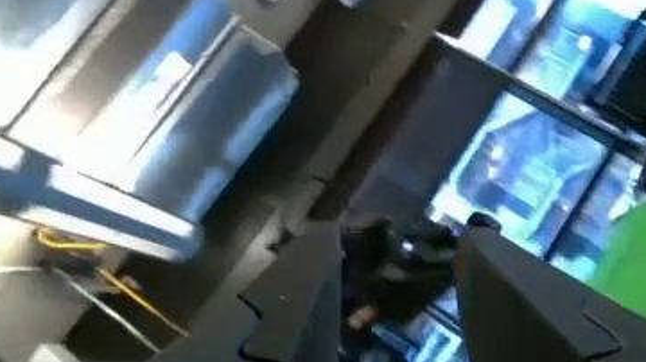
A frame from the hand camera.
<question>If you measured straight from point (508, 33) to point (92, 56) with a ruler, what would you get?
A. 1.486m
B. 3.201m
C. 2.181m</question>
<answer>C</answer>
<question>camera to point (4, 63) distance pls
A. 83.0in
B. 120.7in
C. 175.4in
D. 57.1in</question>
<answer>A</answer>
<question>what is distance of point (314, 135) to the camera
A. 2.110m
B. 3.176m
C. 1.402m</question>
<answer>B</answer>
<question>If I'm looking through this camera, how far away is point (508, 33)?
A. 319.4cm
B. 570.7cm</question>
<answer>A</answer>
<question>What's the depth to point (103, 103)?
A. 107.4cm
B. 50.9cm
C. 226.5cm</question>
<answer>C</answer>
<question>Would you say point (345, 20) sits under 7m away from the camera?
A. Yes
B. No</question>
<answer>A</answer>
